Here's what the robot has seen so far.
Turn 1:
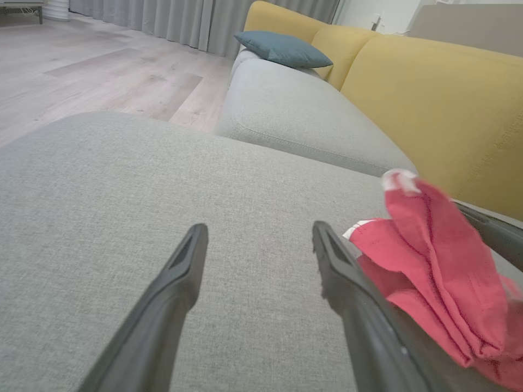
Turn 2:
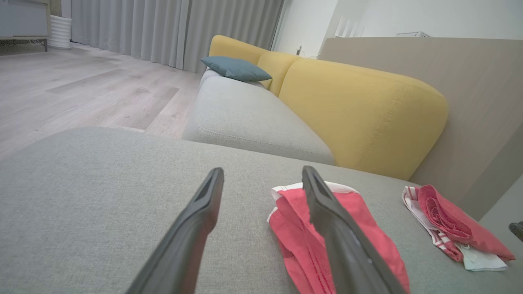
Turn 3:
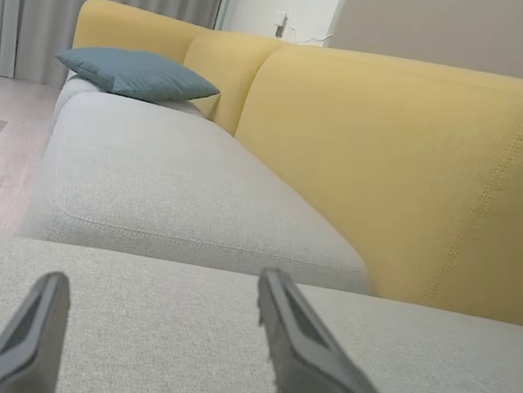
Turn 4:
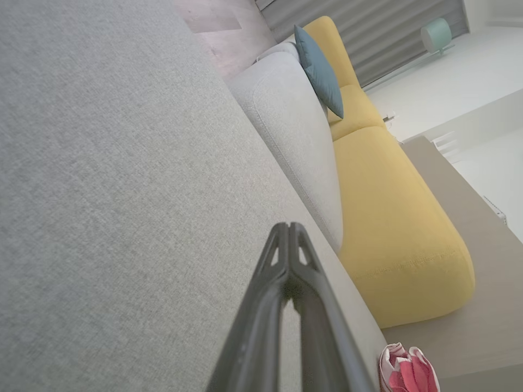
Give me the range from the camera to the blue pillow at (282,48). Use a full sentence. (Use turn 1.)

The estimated depth of the blue pillow at (282,48) from the camera is 1.589 m.

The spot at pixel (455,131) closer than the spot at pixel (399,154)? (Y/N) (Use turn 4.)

N

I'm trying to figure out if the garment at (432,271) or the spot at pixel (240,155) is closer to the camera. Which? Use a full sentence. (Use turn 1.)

Of the garment at (432,271) and the spot at pixel (240,155), the one in front from the camera's view is the garment at (432,271).

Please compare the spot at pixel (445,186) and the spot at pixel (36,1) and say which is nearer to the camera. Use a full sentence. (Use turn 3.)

When the spot at pixel (445,186) and the spot at pixel (36,1) are compared by distance to the camera, the closer is the spot at pixel (445,186).

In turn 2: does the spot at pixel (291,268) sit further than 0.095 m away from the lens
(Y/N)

Y

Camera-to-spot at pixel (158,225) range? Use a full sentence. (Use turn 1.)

As far as I can tell, the spot at pixel (158,225) is 0.232 m from the camera.

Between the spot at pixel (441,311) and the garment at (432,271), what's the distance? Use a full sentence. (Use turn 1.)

Taking depth into account, the spot at pixel (441,311) and the garment at (432,271) are 0.030 m apart.

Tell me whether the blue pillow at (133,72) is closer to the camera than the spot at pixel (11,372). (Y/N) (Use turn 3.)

N

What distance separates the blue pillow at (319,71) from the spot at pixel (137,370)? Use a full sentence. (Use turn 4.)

The distance separating the blue pillow at (319,71) and the spot at pixel (137,370) is roughly 1.748 m.

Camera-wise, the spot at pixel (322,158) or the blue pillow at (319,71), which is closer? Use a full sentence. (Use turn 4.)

The nearer to the camera, of the spot at pixel (322,158) and the blue pillow at (319,71), is the spot at pixel (322,158).

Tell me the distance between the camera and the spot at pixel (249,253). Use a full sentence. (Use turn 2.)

The camera sees the spot at pixel (249,253) at a depth of 0.232 m.

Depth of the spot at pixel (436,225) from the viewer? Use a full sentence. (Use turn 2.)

The range from the camera to the spot at pixel (436,225) is 0.359 m.

